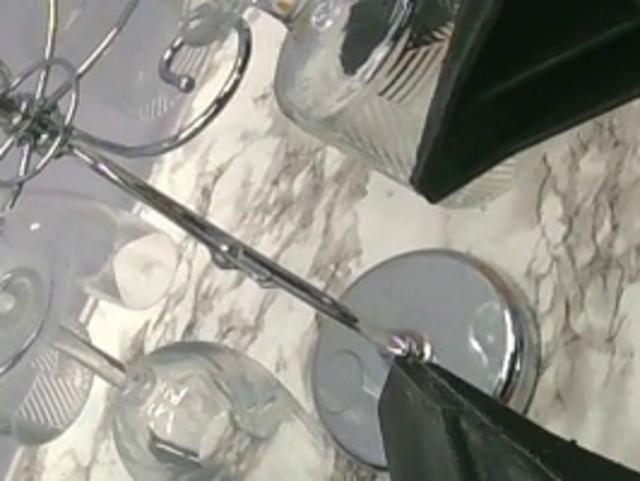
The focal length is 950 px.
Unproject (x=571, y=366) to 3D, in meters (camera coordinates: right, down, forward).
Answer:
(0.138, 0.071, 0.552)

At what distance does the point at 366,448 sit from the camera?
0.597 m

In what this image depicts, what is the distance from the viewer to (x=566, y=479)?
0.322 ft

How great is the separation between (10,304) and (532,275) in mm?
369

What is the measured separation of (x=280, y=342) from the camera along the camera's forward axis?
0.676 m

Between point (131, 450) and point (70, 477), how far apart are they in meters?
0.409

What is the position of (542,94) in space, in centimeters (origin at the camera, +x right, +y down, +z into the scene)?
(6.3, -4.2, 28.9)

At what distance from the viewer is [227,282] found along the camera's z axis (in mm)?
731

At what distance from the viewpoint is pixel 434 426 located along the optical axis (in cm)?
12.9

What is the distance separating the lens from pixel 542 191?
2.000 ft

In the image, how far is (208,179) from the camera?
79.5 cm

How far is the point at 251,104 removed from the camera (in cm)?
80.3

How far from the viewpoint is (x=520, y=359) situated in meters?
0.558

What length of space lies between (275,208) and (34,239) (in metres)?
0.435

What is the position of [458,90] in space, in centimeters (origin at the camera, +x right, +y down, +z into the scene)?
(3.9, -4.3, 28.2)

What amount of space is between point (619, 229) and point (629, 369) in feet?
0.276

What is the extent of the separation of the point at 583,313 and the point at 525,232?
68 millimetres
